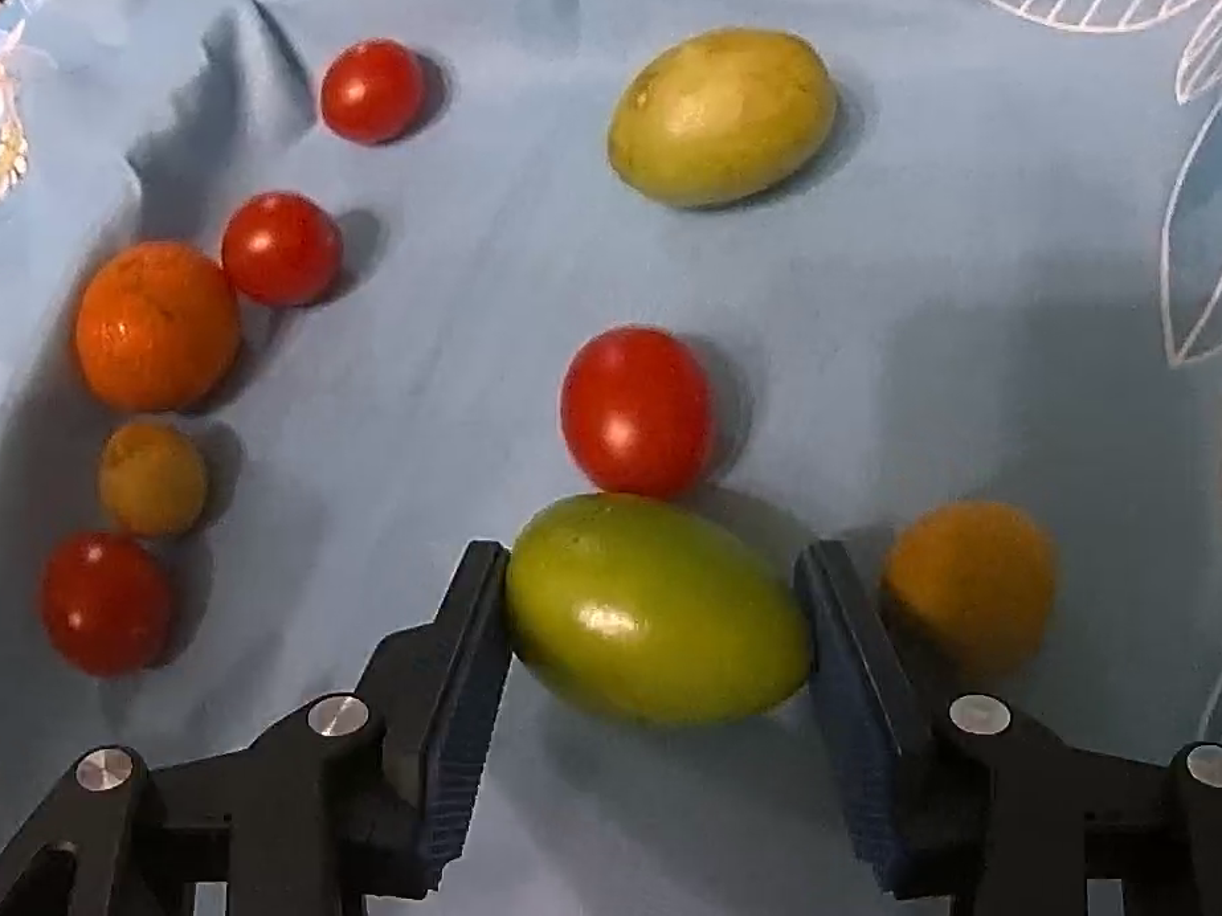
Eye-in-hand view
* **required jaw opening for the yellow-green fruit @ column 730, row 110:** 0.05m
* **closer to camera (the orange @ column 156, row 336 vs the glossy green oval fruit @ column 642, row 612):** the glossy green oval fruit
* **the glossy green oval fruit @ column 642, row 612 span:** 0.04m
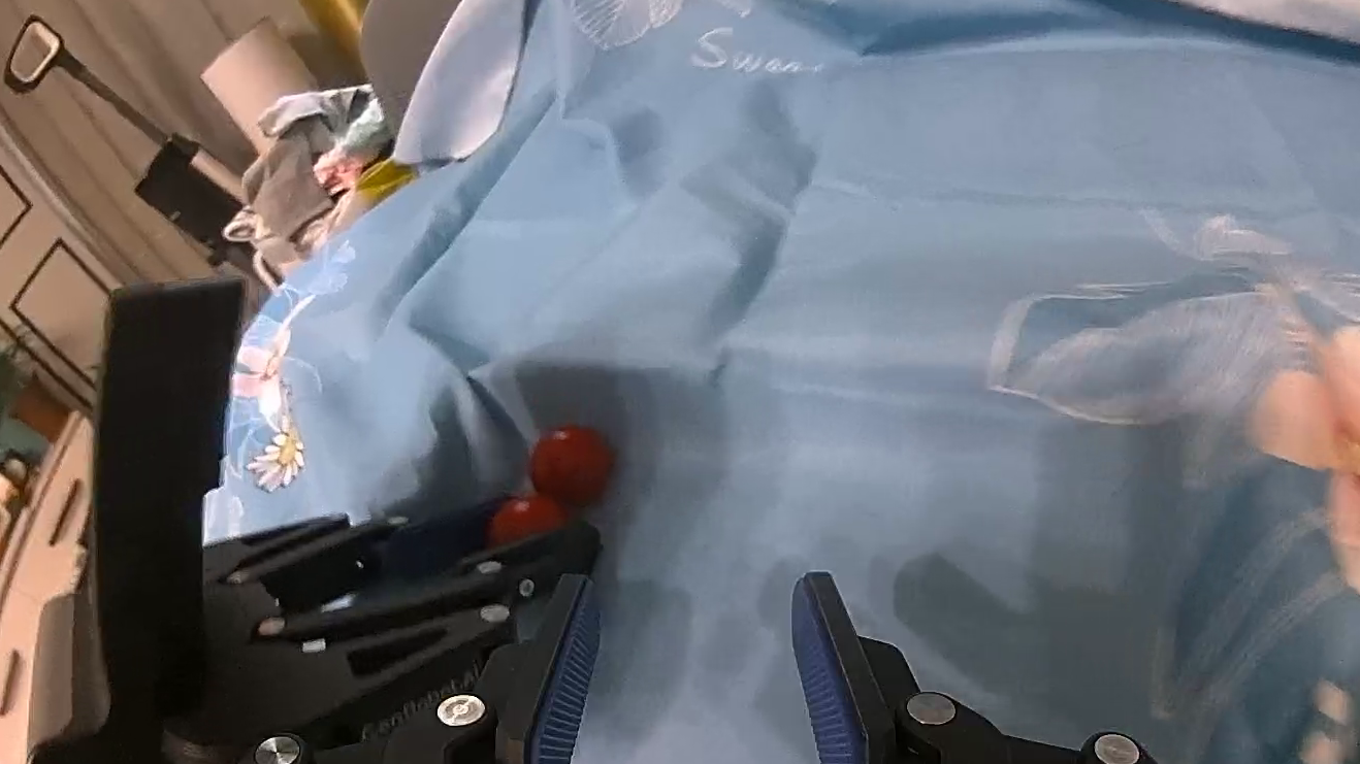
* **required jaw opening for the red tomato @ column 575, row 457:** 0.03m
